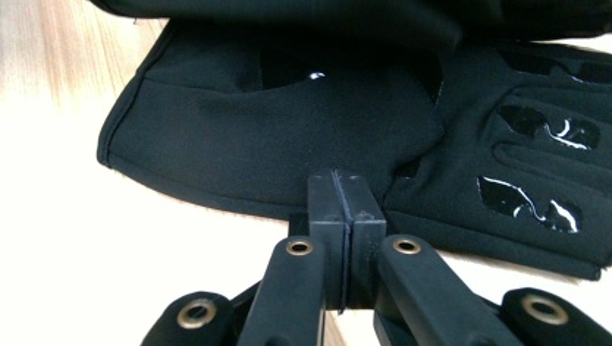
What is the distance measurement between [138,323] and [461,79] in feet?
0.601

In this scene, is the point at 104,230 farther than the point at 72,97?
No

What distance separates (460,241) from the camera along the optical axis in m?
0.113

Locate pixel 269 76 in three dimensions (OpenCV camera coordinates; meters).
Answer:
(-0.019, -0.050, 0.167)

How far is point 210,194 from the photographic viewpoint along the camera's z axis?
12.1 cm

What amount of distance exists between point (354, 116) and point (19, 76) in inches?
6.33

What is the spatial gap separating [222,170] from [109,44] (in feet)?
0.320

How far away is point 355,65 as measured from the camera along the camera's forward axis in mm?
173

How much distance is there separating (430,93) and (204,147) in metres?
0.117

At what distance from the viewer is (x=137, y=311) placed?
0.105m

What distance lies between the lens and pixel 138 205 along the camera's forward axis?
123 millimetres

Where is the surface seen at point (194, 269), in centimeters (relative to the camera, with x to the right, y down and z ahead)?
(-4.0, 3.4, 11.3)

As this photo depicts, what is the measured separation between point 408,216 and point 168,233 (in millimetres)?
90

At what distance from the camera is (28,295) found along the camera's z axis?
10.9 centimetres

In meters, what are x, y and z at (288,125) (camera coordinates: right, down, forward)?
(-0.008, -0.022, 0.147)

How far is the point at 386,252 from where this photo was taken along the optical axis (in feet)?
0.222

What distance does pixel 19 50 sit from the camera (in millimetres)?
158

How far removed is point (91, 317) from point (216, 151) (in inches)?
2.86

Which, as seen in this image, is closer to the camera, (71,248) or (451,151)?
(71,248)

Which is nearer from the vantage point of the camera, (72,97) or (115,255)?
(115,255)

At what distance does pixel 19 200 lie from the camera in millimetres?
124
